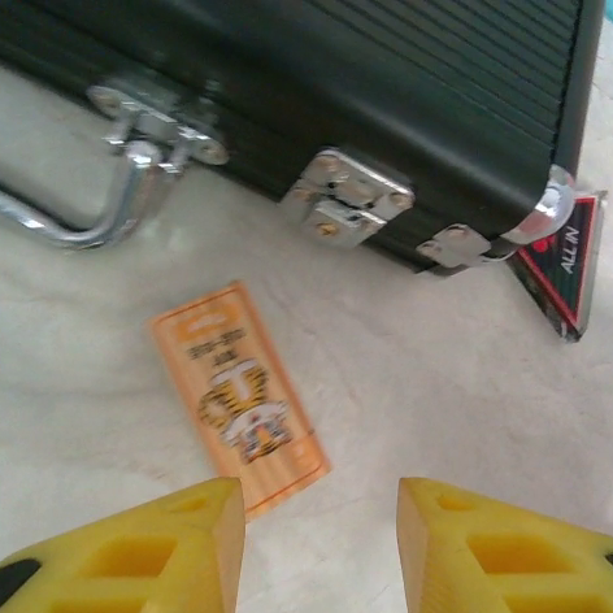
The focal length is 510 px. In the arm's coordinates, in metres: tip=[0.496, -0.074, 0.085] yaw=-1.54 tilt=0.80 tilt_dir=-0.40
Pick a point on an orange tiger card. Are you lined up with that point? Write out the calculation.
Orange tiger card: pixel (238, 396)
Where the gripper would land, going straight down: (249, 489)
Offset right in the image ≈ -0.004 m
Offset up in the image ≈ 0.024 m
Image right, in the arm's axes = (cos(yaw), sin(yaw)) = (cos(-1.54), sin(-1.54)) = (0.031, -1.000)
Image up, in the arm's axes = (-sin(yaw), cos(yaw)) = (1.000, 0.031)
Move = offset right · image right + offset up · image up = -0.004 · (0.031, -1.000) + 0.024 · (1.000, 0.031) = (0.024, 0.005) m
Goal = tip + move = (0.496, -0.074) + (0.024, 0.005) = (0.520, -0.069) m
Distance to move = √(0.024² + 0.005²) = 0.025 m
Lined up (within 0.02 m)? 0.025 ≥ 0.02, so no
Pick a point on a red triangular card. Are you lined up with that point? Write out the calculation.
Red triangular card: pixel (568, 253)
Where the gripper would land, going straight down: (249, 489)
Offset right in the image ≈ 0.128 m
Offset up in the image ≈ 0.085 m
Image right, in the arm's axes = (cos(yaw), sin(yaw)) = (cos(-1.54), sin(-1.54)) = (0.031, -1.000)
Image up, in the arm's axes = (-sin(yaw), cos(yaw)) = (1.000, 0.031)
Move = offset right · image right + offset up · image up = 0.128 · (0.031, -1.000) + 0.085 · (1.000, 0.031) = (0.089, -0.125) m
Goal = tip + move = (0.496, -0.074) + (0.089, -0.125) = (0.585, -0.199) m
Distance to move = √(0.089² + (-0.125)²) = 0.153 m
Lined up (within 0.02 m)? 0.153 ≥ 0.02, so no
